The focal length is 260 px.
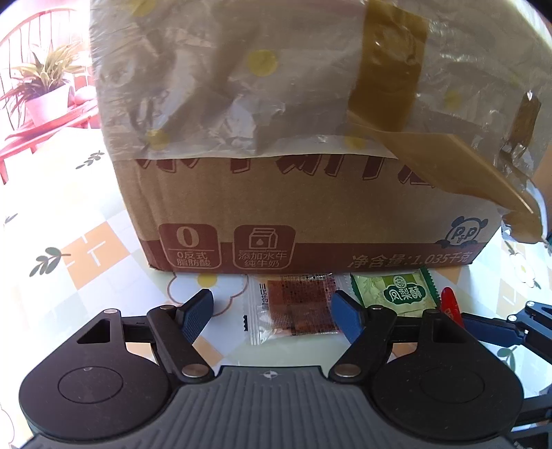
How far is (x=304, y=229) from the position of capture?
0.149 m

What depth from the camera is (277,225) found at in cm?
14.5

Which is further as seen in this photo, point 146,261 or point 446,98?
point 146,261

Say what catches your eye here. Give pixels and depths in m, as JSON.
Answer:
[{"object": "green packet", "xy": [397, 294], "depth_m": 0.161}]

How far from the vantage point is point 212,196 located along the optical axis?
0.127 m

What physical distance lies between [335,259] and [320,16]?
0.145 meters

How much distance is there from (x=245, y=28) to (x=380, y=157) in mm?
84

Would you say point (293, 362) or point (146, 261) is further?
point (146, 261)

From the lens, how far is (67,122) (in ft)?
1.690

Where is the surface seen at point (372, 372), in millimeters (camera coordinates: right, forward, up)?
(28, 61, -39)

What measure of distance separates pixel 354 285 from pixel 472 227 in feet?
0.362

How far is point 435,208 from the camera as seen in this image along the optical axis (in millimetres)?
142

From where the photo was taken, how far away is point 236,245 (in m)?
0.155

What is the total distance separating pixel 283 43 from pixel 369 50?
0.107 ft

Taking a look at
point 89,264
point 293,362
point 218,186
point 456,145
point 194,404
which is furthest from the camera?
point 89,264

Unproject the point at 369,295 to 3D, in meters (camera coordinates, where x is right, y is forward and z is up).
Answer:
(0.067, 0.165, -0.042)

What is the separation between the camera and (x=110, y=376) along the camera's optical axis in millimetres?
51

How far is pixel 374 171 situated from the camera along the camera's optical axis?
12.0 cm
